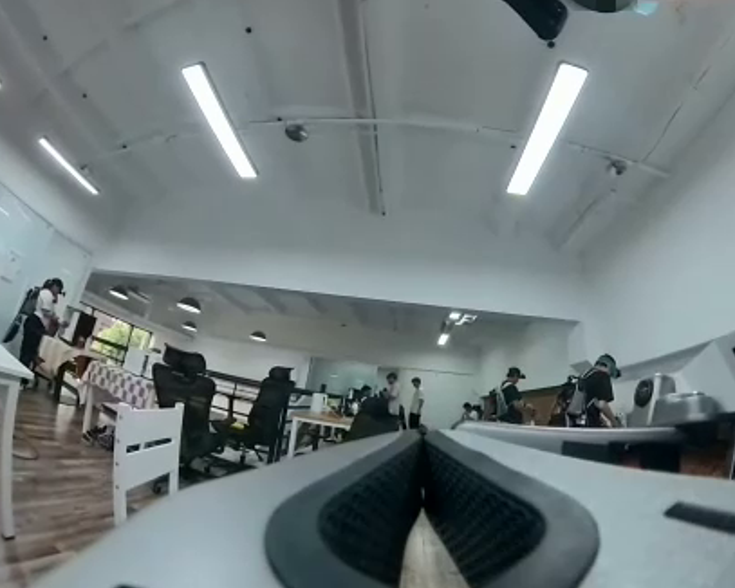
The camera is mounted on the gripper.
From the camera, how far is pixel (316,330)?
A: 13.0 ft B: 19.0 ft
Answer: B: 19.0 ft
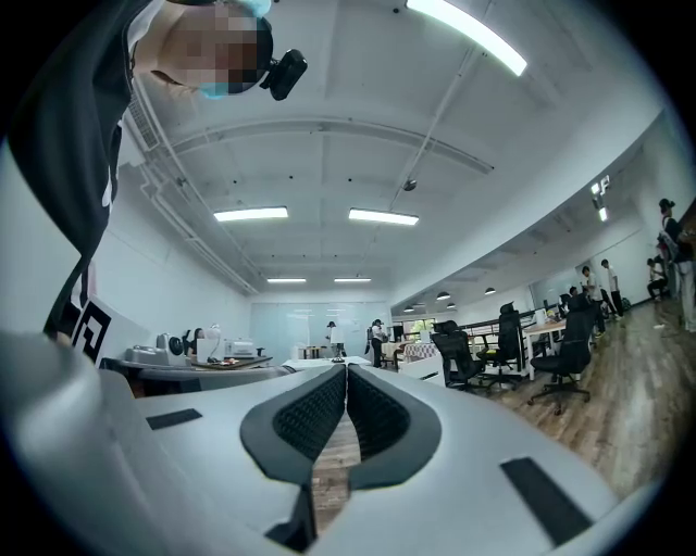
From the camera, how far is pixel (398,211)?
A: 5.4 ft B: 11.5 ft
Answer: B: 11.5 ft
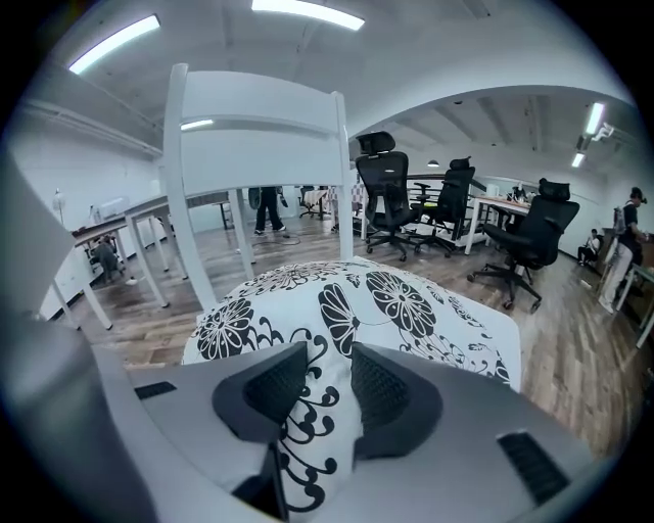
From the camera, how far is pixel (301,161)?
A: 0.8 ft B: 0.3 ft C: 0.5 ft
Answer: A: 0.8 ft
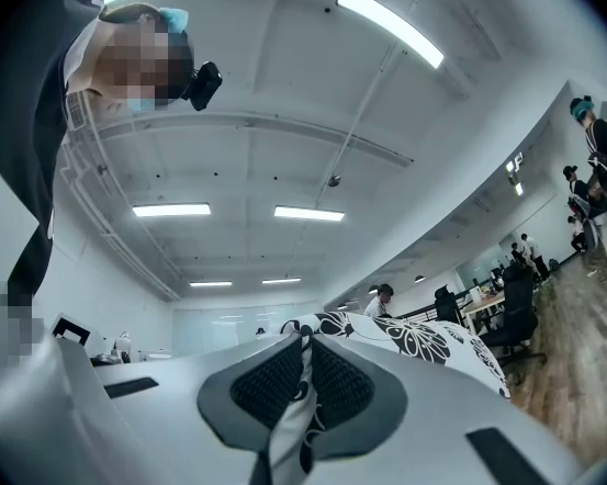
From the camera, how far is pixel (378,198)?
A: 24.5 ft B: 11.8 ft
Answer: B: 11.8 ft
